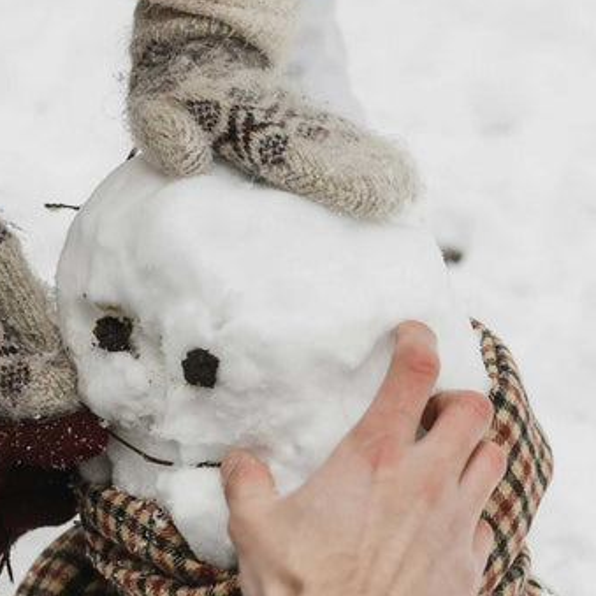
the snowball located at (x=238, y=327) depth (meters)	0.766
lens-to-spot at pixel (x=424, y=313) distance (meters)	0.791
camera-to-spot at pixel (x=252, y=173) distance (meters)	0.801
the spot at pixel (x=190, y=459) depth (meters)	0.812
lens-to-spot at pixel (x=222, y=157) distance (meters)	0.809
